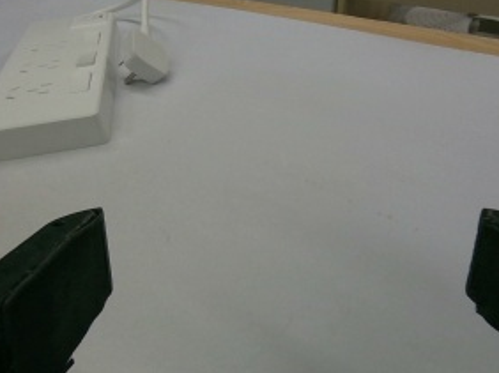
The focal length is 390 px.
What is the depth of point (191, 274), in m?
0.19
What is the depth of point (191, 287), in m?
0.18
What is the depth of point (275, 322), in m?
0.17
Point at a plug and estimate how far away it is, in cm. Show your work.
Position in the image: (144, 62)
Edge pixels: (145, 32), (145, 80)
Size in the image = 80 - 32 = 48 px
Physical size ~ 4.1 cm
Depth = focal length * physical size / size in the image = 390 * 4.1 / 48 = 33.3 cm
